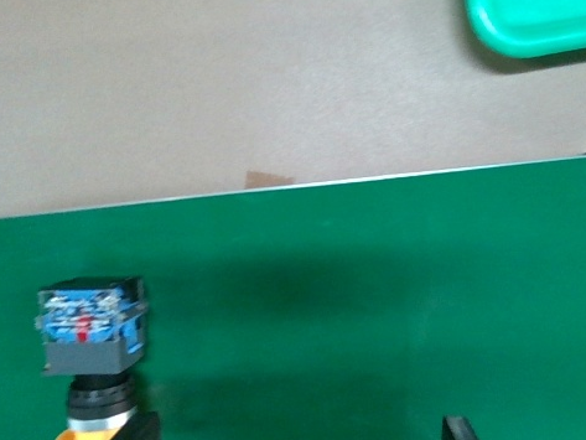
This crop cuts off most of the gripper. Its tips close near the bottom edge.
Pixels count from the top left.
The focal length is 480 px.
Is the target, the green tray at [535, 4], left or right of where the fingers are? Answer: right
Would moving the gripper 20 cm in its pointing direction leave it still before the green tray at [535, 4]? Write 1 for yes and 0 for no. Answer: 0
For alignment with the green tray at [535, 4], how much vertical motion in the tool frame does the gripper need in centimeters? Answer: up: 18.7 cm
